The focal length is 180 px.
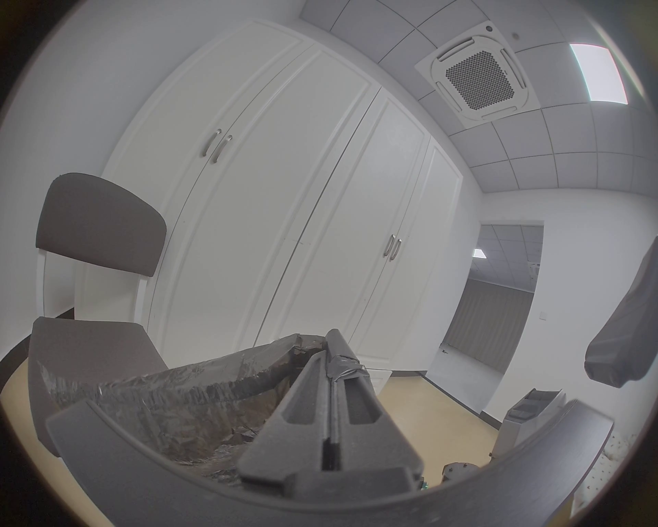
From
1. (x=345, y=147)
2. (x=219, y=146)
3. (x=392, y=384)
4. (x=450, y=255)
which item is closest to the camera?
(x=219, y=146)

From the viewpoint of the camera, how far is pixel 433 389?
5.667 ft

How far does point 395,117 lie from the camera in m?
0.697

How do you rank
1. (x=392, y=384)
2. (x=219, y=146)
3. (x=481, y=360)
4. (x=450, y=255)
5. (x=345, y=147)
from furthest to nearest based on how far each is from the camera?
(x=481, y=360)
(x=450, y=255)
(x=392, y=384)
(x=345, y=147)
(x=219, y=146)

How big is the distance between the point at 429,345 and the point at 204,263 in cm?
252.0

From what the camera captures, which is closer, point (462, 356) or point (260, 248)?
point (260, 248)

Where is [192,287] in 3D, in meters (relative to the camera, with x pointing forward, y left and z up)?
(0.497, 0.452, -0.076)

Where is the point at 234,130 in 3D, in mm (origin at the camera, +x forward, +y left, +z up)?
(467, 317, 454)

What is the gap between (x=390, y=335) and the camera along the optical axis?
876 mm

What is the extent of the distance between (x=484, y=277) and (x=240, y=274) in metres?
7.362

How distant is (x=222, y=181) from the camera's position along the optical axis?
48.7 centimetres

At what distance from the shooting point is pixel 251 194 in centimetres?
53.1

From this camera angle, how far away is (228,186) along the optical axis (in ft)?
1.633

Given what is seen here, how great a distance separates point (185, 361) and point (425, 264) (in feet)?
3.936

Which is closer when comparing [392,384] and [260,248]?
[260,248]

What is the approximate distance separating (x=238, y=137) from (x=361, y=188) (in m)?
0.495

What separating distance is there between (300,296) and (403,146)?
84.9cm

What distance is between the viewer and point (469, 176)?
1923mm

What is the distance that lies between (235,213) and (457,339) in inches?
289.89

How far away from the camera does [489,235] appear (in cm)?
299.1

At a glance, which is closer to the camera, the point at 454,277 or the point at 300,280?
the point at 300,280

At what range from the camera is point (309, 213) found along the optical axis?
2.026ft

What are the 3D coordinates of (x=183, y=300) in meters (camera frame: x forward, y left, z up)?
(0.489, 0.489, -0.121)
